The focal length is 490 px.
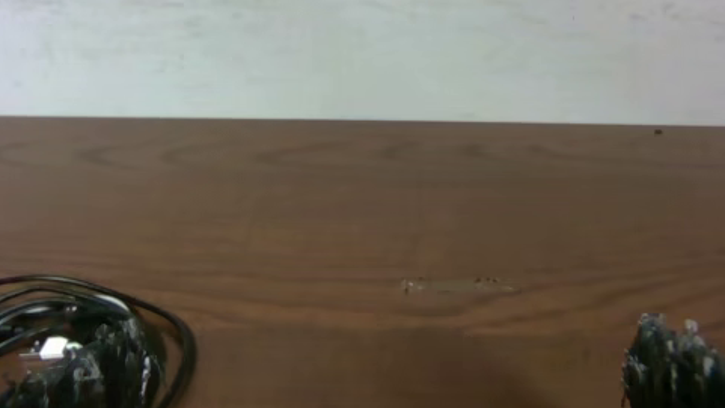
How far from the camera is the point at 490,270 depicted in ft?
1.224

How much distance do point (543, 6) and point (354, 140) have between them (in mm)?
258

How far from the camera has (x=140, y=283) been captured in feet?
1.192

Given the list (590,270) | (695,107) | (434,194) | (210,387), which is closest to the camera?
(210,387)

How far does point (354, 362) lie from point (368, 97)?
37.5cm

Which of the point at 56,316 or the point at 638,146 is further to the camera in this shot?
the point at 638,146

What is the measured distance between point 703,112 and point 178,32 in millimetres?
641

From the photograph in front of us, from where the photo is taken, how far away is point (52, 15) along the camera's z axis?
22.27 inches

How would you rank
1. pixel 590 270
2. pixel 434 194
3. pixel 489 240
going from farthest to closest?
pixel 434 194, pixel 489 240, pixel 590 270

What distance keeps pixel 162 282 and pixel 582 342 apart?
0.972 ft

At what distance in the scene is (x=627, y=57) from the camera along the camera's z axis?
1.835 ft

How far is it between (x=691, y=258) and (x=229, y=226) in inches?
14.96

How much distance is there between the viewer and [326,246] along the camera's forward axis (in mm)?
401

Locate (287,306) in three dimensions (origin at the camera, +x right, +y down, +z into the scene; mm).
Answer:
(-52, 71, 344)

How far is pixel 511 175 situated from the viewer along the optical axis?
1.628 ft

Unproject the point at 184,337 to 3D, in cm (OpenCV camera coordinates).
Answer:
(-11.4, 8.6, 31.6)

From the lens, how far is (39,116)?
62.8 centimetres

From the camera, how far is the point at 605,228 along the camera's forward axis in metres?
0.418

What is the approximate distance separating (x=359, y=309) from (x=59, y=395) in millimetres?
274

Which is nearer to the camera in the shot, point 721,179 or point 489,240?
point 489,240

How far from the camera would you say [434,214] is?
43.8cm

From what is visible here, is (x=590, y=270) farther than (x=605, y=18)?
No

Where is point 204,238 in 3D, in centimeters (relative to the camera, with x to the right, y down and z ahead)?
(-13.1, 2.9, 41.0)
